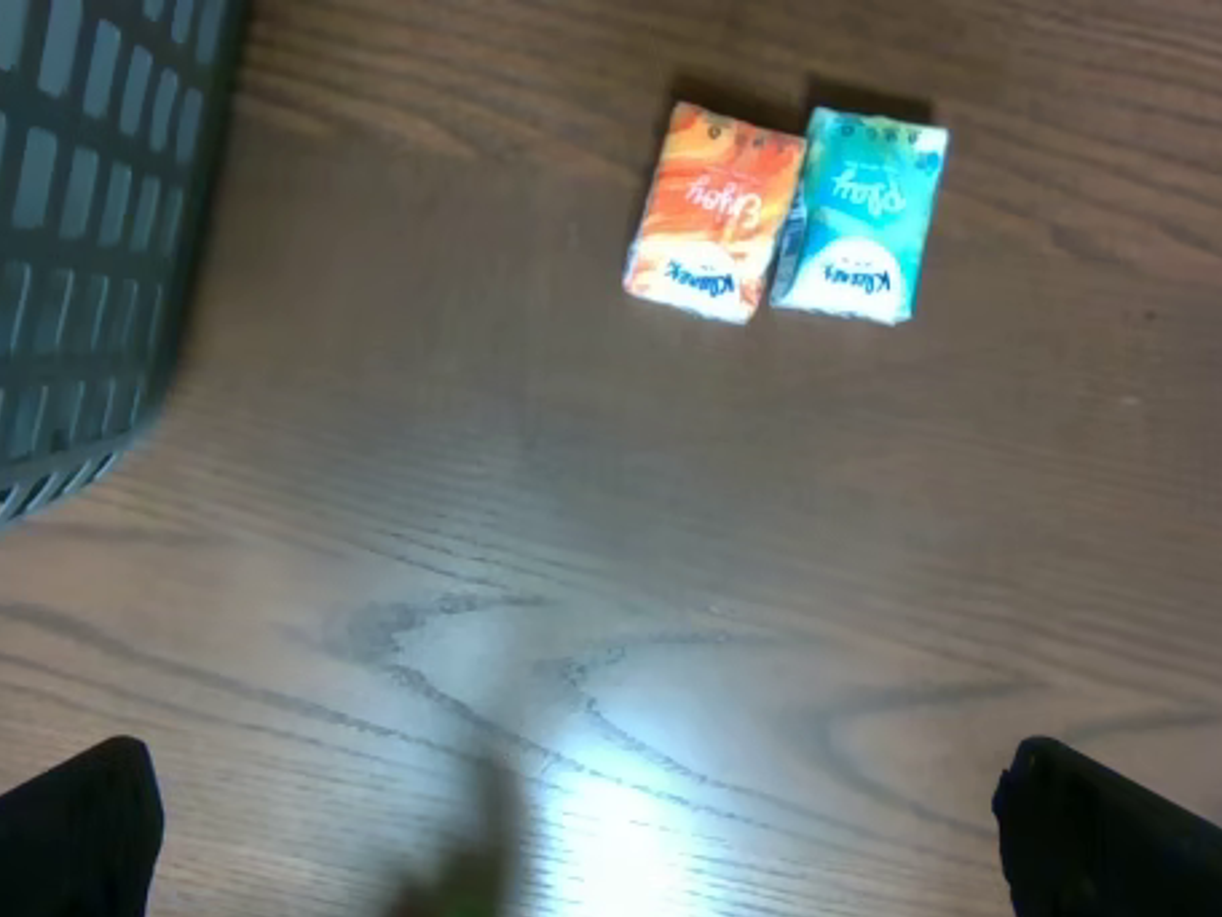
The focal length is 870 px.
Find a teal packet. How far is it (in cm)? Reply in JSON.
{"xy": [858, 223], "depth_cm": 32.5}
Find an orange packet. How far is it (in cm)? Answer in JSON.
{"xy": [727, 175], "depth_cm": 33.0}
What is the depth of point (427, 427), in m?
0.380
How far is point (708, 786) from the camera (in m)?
0.395
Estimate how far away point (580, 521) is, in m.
0.382
